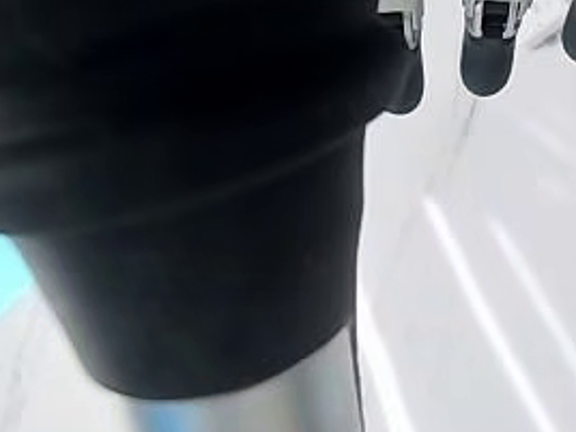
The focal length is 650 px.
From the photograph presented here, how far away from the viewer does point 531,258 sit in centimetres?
55.2

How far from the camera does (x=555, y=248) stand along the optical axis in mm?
541

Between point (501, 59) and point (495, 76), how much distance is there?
1.4cm

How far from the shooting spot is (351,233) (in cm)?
6.9

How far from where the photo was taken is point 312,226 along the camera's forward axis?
6.1cm

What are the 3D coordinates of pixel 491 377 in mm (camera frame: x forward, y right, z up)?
(549, 177, -141)

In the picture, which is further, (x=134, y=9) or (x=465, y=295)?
(x=465, y=295)

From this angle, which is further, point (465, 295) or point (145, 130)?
point (465, 295)

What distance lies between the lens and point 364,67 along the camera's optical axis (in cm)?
6.0

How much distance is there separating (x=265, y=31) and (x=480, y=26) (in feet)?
0.46

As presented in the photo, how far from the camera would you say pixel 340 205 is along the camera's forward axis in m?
0.07

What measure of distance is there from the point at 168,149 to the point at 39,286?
26 millimetres

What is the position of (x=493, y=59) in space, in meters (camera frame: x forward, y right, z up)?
(0.204, 0.066, 0.050)

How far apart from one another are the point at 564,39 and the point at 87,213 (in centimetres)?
17.8

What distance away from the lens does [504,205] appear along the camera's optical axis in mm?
579

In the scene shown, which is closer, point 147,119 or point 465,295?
point 147,119

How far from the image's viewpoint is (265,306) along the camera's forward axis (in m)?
0.06

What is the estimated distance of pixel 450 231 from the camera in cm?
60.8

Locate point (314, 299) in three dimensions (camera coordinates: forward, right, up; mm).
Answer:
(63, 3, -8)
